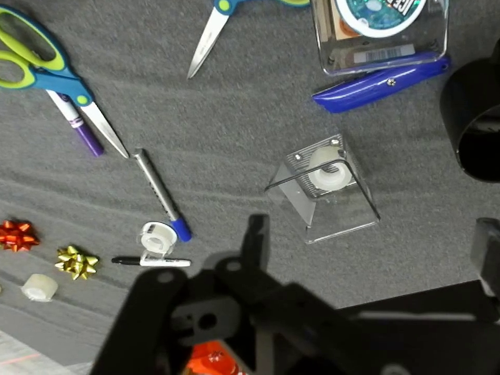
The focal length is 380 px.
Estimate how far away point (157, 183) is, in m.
0.526
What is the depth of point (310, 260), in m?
0.624
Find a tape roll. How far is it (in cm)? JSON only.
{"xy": [329, 175], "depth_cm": 47.1}
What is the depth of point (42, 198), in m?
0.577
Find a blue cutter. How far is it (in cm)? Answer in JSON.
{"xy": [382, 84], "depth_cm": 40.0}
